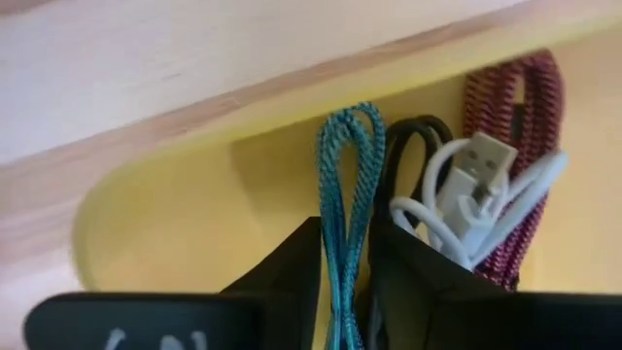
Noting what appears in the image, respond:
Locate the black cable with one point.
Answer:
(413,146)

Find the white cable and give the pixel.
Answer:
[470,198]

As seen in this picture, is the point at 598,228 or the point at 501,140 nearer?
the point at 501,140

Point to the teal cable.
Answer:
[346,185]

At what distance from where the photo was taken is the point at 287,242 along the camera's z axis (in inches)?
3.25

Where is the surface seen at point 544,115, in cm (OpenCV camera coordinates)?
(7.5, -2.0, 10.1)

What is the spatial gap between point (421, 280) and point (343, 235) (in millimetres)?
42

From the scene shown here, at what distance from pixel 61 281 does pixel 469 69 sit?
17.0 cm

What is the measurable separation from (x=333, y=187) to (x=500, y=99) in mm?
61

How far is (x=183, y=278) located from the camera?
12.7 centimetres

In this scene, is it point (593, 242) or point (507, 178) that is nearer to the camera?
point (507, 178)

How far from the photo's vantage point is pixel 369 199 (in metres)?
0.10

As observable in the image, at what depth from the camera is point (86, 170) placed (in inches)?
4.20

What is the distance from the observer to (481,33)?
99 mm

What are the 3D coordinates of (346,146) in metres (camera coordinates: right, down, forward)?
(0.011, -0.011, 0.109)

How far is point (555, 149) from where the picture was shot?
0.10 m

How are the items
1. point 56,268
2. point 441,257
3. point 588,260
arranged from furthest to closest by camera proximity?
point 588,260 > point 56,268 > point 441,257

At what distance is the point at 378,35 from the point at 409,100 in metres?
0.02

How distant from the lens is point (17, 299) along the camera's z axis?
0.12 meters

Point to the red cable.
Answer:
(521, 116)

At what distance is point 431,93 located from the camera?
0.346ft
